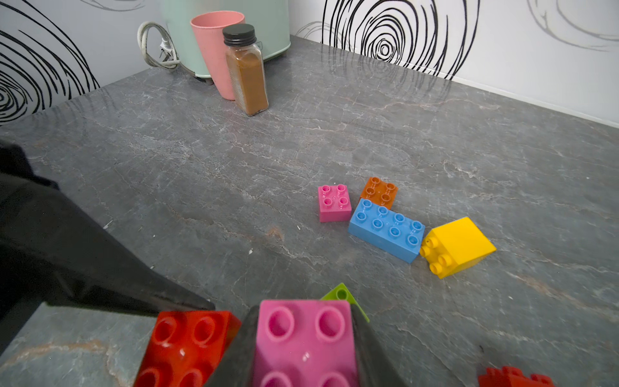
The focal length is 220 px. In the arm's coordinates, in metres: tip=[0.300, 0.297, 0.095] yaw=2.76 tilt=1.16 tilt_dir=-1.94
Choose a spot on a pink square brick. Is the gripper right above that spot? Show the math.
Pink square brick: pixel (305, 342)
Spot straight below the gripper: (304, 316)
Offset right in the image ≈ 0.001 m
Offset up in the image ≈ -0.013 m
Image right, in the arm's axes = (cos(yaw), sin(yaw)) = (cos(2.76), sin(2.76)) = (-0.928, 0.372)
Image up, in the arm's axes = (-sin(yaw), cos(yaw)) = (-0.372, -0.928)
Move = offset right × image right + offset up × image up = 0.001 × (-0.928, 0.372) + (-0.013) × (-0.372, -0.928) = (0.004, 0.012) m
New position = tip + move = (0.300, 0.297) + (0.004, 0.012) = (0.304, 0.309) m
Length of the move = √(0.004² + 0.012²) = 0.013 m
Lined up (within 0.02 m)? 0.013 < 0.02, so yes
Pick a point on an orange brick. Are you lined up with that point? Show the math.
Orange brick: pixel (379, 191)
Spot straight below the gripper: (304, 316)
Offset right in the image ≈ 0.077 m
Offset up in the image ≈ 0.127 m
Image right, in the arm's axes = (cos(yaw), sin(yaw)) = (cos(2.76), sin(2.76)) = (-0.928, 0.372)
Image up, in the arm's axes = (-sin(yaw), cos(yaw)) = (-0.372, -0.928)
Move = offset right × image right + offset up × image up = 0.077 × (-0.928, 0.372) + 0.127 × (-0.372, -0.928) = (-0.119, -0.089) m
New position = tip + move = (0.300, 0.297) + (-0.119, -0.089) = (0.181, 0.208) m
Length of the move = √((-0.119)² + (-0.089)²) = 0.149 m
Lined up (within 0.02 m)? 0.149 ≥ 0.02, so no
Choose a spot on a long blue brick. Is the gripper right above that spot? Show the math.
Long blue brick: pixel (387, 229)
Spot straight below the gripper: (304, 316)
Offset right in the image ≈ 0.075 m
Offset up in the image ≈ 0.083 m
Image right, in the arm's axes = (cos(yaw), sin(yaw)) = (cos(2.76), sin(2.76)) = (-0.928, 0.372)
Image up, in the arm's axes = (-sin(yaw), cos(yaw)) = (-0.372, -0.928)
Move = offset right × image right + offset up × image up = 0.075 × (-0.928, 0.372) + 0.083 × (-0.372, -0.928) = (-0.100, -0.049) m
New position = tip + move = (0.300, 0.297) + (-0.100, -0.049) = (0.200, 0.248) m
Length of the move = √((-0.100)² + (-0.049)²) = 0.111 m
Lined up (within 0.02 m)? 0.111 ≥ 0.02, so no
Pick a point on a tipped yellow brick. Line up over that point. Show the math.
Tipped yellow brick: pixel (457, 246)
Spot straight below the gripper: (304, 316)
Offset right in the image ≈ 0.124 m
Offset up in the image ≈ 0.061 m
Image right, in the arm's axes = (cos(yaw), sin(yaw)) = (cos(2.76), sin(2.76)) = (-0.928, 0.372)
Image up, in the arm's axes = (-sin(yaw), cos(yaw)) = (-0.372, -0.928)
Move = offset right × image right + offset up × image up = 0.124 × (-0.928, 0.372) + 0.061 × (-0.372, -0.928) = (-0.138, -0.010) m
New position = tip + move = (0.300, 0.297) + (-0.138, -0.010) = (0.162, 0.287) m
Length of the move = √((-0.138)² + (-0.010)²) = 0.138 m
Lined up to begin with (within 0.02 m)? 0.138 ≥ 0.02, so no
